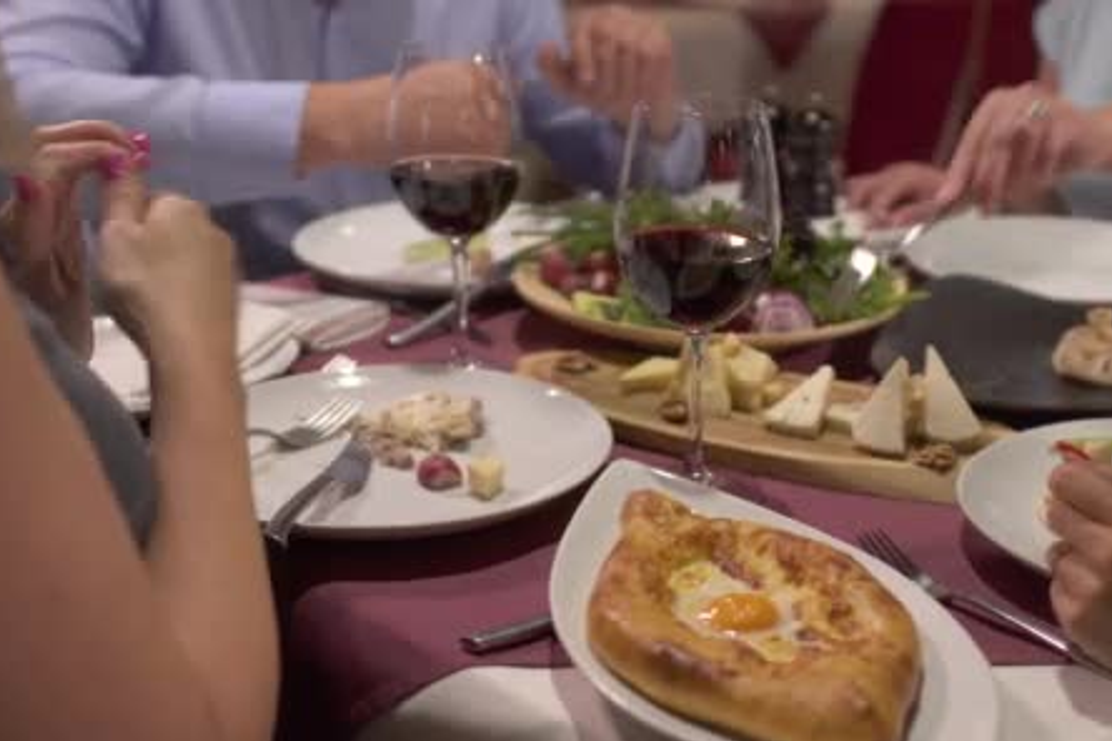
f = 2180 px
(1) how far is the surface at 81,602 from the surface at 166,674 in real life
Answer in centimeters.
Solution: ~5 cm
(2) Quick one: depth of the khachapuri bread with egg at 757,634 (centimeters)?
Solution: ~106 cm
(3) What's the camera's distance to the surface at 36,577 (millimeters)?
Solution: ~886 mm
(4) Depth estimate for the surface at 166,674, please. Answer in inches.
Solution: ~36 in
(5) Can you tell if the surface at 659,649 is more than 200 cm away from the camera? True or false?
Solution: False
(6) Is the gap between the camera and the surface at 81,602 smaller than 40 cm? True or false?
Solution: False
